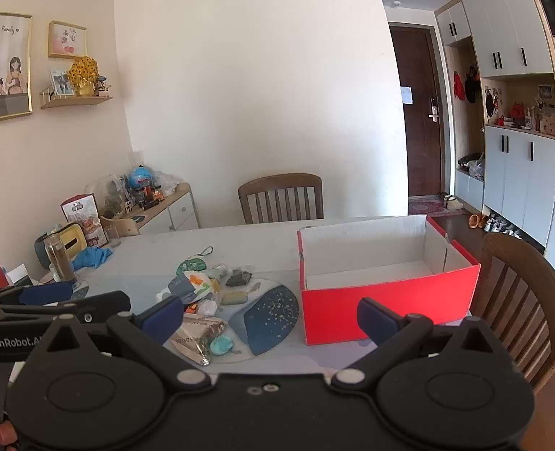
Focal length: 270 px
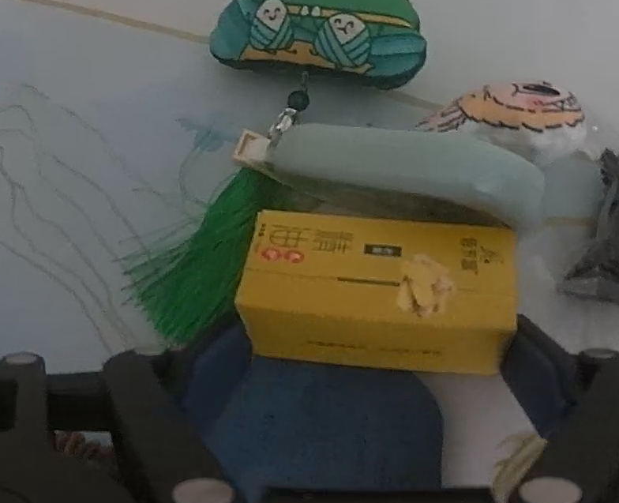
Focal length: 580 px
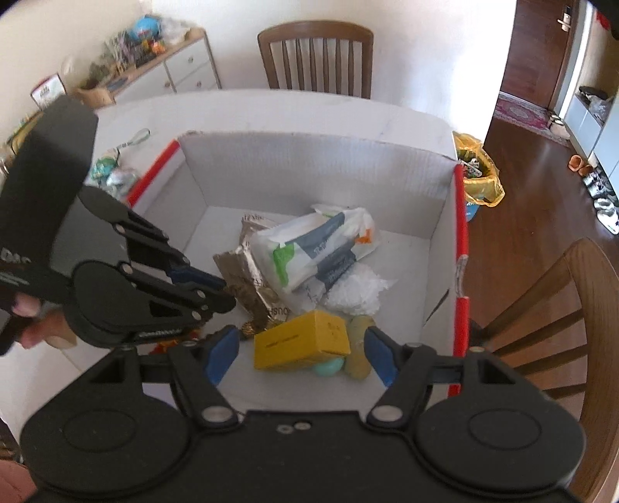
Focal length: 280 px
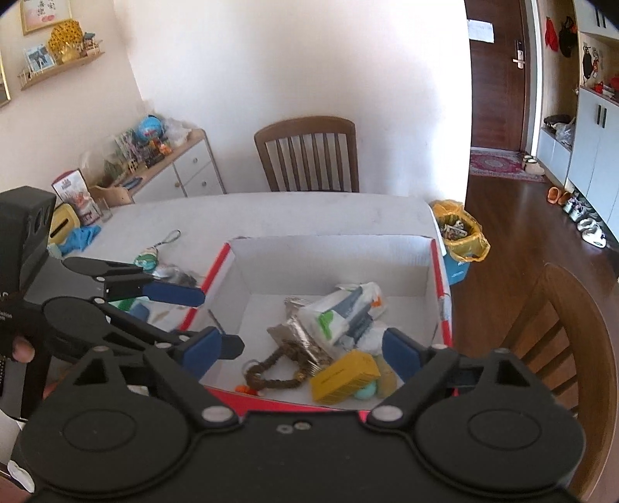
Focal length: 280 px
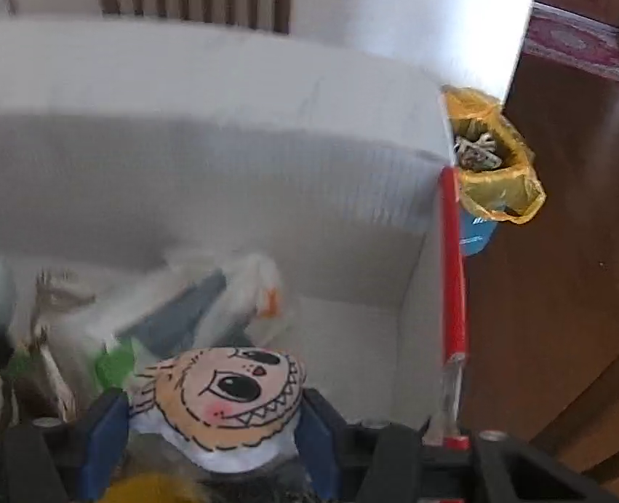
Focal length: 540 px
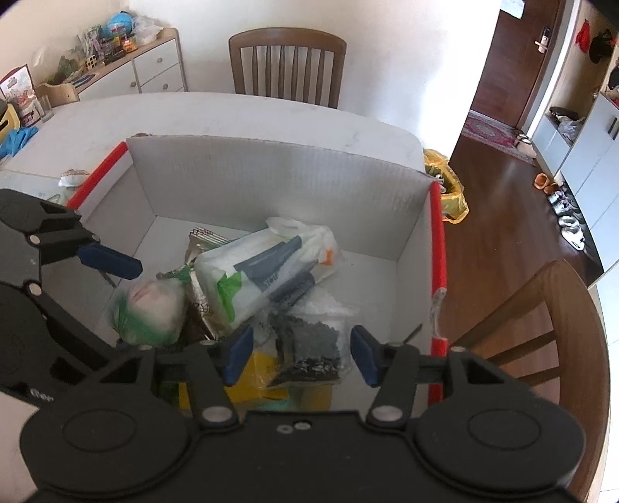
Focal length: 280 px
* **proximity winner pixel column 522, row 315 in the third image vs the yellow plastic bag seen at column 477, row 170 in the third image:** pixel column 522, row 315 in the third image
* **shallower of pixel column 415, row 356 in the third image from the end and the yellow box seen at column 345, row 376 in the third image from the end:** pixel column 415, row 356 in the third image from the end
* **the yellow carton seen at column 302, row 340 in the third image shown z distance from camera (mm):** 192
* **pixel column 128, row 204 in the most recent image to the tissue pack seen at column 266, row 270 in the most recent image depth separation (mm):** 59
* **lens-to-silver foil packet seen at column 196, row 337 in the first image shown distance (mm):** 390
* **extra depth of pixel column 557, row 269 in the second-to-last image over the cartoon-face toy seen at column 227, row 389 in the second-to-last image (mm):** 1266
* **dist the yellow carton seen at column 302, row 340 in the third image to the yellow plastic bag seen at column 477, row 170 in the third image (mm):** 1173
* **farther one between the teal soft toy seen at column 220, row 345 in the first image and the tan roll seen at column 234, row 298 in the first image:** tan roll
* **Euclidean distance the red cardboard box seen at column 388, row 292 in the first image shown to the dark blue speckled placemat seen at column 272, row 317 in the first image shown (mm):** 219
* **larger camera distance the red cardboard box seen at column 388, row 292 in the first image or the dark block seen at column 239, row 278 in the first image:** dark block
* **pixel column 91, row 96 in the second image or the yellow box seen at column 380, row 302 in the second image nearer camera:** yellow box seen at column 380, row 302 in the second image
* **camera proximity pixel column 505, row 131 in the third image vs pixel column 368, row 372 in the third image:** pixel column 368, row 372 in the third image
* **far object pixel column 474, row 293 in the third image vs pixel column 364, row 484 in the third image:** pixel column 474, row 293 in the third image
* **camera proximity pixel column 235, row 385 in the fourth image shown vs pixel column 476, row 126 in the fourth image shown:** pixel column 235, row 385 in the fourth image shown
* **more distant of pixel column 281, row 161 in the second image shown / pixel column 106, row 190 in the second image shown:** pixel column 106, row 190 in the second image shown
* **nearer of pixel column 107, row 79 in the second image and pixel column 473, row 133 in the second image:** pixel column 473, row 133 in the second image
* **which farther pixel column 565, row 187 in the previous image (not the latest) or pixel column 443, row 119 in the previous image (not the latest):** pixel column 565, row 187 in the previous image (not the latest)
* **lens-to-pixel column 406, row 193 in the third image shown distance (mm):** 249
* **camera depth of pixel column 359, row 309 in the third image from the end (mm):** 325
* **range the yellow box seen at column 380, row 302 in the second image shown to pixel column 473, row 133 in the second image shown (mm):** 67
